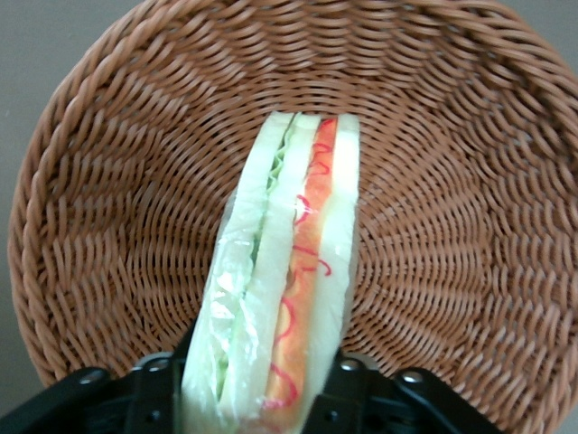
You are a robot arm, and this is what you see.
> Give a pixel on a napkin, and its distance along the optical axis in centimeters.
This photo doesn't show any napkin.
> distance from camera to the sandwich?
12.8 cm
